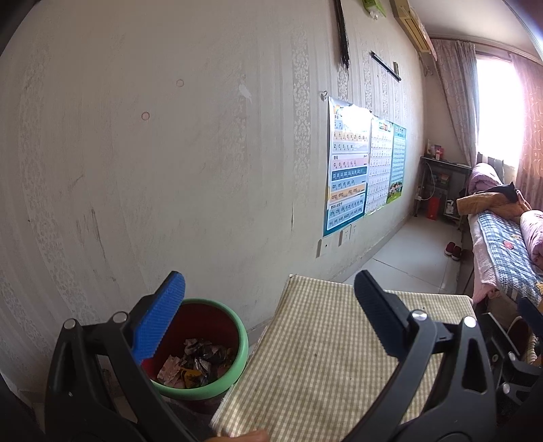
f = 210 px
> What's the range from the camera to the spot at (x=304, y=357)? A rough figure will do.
32 centimeters or so.
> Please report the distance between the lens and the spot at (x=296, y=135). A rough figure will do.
Looks like 65 centimeters.
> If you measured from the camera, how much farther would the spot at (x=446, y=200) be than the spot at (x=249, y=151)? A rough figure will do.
About 134 centimeters.
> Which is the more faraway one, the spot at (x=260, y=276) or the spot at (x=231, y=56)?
I'd go with the spot at (x=260, y=276).
